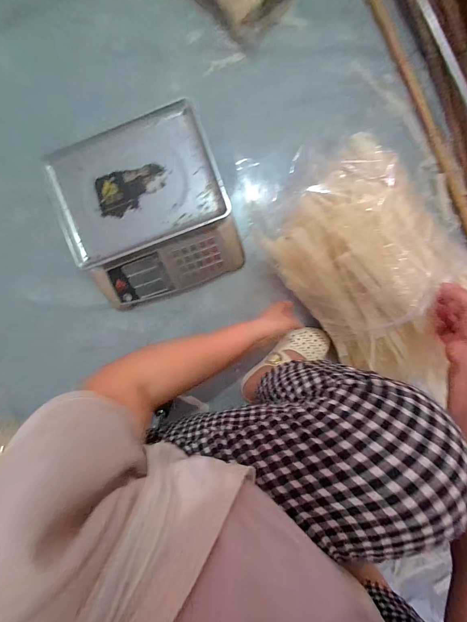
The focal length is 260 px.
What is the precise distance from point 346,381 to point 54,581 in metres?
0.247

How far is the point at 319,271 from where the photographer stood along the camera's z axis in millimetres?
466

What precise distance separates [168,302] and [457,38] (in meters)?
0.822

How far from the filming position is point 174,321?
675 mm

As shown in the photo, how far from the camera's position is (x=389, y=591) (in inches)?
18.18

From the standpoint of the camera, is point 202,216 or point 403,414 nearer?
point 403,414

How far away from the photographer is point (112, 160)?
0.537m

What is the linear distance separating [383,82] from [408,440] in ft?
2.461

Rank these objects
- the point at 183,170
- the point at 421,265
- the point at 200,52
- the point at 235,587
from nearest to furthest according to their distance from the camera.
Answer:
the point at 235,587
the point at 421,265
the point at 183,170
the point at 200,52

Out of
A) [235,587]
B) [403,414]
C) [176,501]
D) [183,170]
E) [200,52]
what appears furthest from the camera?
[200,52]

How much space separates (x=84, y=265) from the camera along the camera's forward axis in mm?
545

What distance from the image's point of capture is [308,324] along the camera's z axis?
630 mm

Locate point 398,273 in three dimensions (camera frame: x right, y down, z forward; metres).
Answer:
(0.250, -0.057, 0.395)

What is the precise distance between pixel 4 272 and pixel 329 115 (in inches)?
35.87

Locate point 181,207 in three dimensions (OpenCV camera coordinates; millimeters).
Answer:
(-107, -212, 539)

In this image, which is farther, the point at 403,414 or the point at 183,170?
the point at 183,170

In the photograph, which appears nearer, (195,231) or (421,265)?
(421,265)

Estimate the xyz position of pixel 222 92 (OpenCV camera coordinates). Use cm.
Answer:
(-2.6, -50.8, 61.4)

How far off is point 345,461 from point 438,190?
26.91 inches

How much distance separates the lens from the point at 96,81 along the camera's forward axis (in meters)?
0.604

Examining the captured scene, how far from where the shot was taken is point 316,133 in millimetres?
616

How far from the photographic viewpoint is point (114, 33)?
601 millimetres

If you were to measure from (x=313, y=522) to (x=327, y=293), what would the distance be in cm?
35.6
